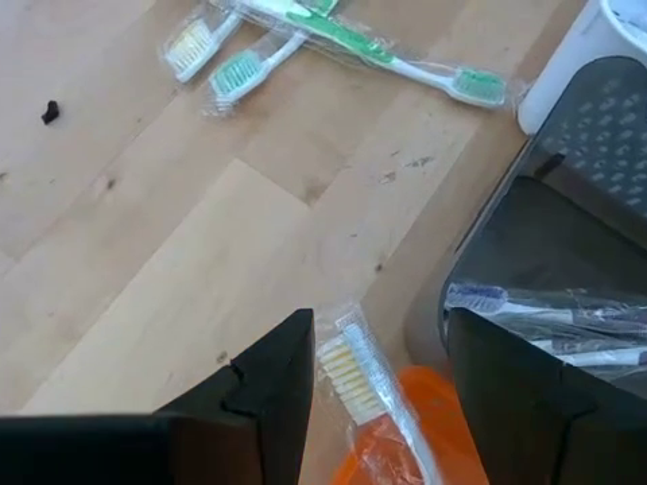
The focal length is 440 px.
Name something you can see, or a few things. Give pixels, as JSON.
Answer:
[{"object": "orange tray", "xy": [429, 431]}]

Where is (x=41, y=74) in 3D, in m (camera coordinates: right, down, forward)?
(-0.145, -0.086, 0.228)

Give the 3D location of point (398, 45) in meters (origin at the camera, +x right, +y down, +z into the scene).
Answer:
(0.043, -0.113, 0.248)

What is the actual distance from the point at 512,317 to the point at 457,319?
4.37 inches

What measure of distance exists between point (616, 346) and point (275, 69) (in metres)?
0.213

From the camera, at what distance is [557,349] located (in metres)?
0.183

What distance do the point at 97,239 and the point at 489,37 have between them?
0.791 ft

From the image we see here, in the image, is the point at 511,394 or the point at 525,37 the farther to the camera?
the point at 525,37

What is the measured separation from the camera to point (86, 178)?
0.215 metres

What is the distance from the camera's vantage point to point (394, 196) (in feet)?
0.733

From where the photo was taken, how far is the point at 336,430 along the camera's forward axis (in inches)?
7.55

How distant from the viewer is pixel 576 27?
0.177 metres

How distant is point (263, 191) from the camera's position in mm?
219

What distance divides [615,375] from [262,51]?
0.761 ft

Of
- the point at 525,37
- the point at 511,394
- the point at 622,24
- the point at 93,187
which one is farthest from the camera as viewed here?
the point at 525,37

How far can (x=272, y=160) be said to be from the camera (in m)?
0.224

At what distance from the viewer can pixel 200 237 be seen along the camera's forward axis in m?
0.211

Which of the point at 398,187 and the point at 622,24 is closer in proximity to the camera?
the point at 622,24
